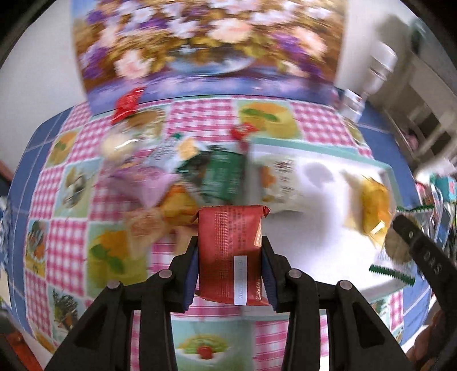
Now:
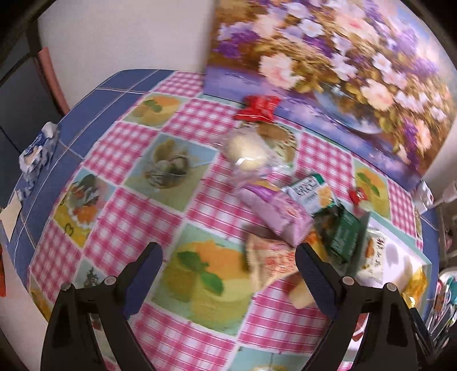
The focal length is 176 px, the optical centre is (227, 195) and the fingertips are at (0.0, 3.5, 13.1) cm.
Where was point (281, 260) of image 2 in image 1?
[140, 223]
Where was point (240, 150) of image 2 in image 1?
[104, 149]
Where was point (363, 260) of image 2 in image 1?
[260, 192]
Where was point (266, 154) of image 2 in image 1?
[130, 140]
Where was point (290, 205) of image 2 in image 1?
[139, 172]
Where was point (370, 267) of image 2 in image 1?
[276, 197]
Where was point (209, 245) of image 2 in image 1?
[106, 234]
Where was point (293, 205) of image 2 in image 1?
[143, 171]
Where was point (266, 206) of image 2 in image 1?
[124, 183]
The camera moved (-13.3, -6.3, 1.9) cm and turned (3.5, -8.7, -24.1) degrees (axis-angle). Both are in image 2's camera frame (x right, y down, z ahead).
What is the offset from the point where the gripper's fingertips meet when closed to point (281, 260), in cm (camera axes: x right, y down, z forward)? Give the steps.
Same point in image 1: (140, 223)
Lens distortion: too large to triangulate
Depth ≈ 17.0 cm
Right of the camera ≈ 5.7 cm
Down from the camera ≈ 6.8 cm
From the fingertips = (right, down, depth) - fingertips = (5.7, 6.8, 17.0) - (0.0, 3.5, 13.1) = (5.7, 3.3, 3.9) cm
Would closing now pinch that exact spot? no
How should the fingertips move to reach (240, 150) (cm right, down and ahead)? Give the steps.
Same point in image 1: (104, 149)
Lens distortion: too large to triangulate
Depth ≈ 23.4 cm
Right of the camera ≈ 1.7 cm
Down from the camera ≈ -6.2 cm
From the fingertips = (right, down, depth) - fingertips = (1.7, -6.2, 23.4) - (0.0, 3.5, 13.1) = (1.7, -9.7, 10.3) cm
Would closing now pinch that exact spot? no
